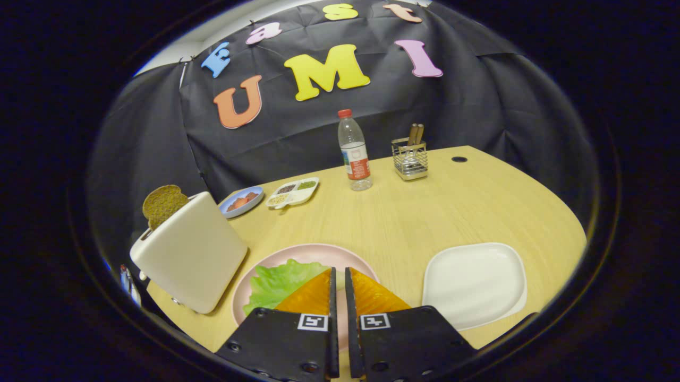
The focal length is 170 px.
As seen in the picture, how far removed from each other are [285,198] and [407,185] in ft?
1.171

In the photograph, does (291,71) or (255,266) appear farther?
(291,71)

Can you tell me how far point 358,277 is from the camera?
0.122 m

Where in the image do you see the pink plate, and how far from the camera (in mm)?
[297, 253], 256 mm

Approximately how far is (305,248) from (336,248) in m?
0.054

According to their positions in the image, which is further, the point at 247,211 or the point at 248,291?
the point at 247,211

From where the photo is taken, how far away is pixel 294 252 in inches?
10.03

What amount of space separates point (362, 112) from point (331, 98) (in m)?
0.162

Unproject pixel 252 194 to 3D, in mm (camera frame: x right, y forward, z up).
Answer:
(-362, 598, -5)

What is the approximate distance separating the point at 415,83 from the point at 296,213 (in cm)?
81.5

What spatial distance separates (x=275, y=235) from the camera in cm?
36.1

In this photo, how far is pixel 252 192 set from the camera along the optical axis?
2.005ft

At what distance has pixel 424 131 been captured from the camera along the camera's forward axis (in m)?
0.710

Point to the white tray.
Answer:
[475, 281]

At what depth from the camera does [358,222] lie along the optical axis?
0.341 m

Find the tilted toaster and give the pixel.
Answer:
(191,252)

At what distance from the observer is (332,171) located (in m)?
0.705

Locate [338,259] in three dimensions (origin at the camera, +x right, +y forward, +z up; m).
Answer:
(-0.009, 0.235, -0.110)

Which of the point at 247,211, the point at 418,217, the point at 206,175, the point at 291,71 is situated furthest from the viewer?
the point at 206,175

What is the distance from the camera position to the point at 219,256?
0.704 ft

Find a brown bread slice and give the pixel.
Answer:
(162,204)
